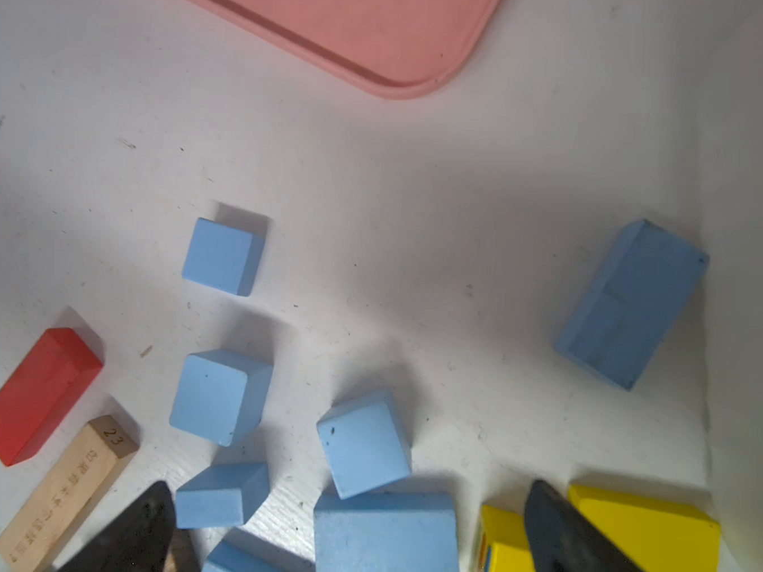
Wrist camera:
### What would it take, sideways and vertically, for the arm to point at the sky-blue wooden cube located at column 223, row 250?
A: 6.1 centimetres right, 2.1 centimetres up
B: 6.1 centimetres left, 2.1 centimetres down
C: 6.1 centimetres left, 2.1 centimetres up
D: 6.1 centimetres right, 2.1 centimetres down
C

### What would it take, sideways and vertically, for the arm to point at the sky-blue wooden block located at column 651, row 273?
A: 12.0 centimetres right, 2.4 centimetres down
B: 12.0 centimetres left, 2.4 centimetres up
C: 12.0 centimetres left, 2.4 centimetres down
D: 12.0 centimetres right, 2.4 centimetres up
D

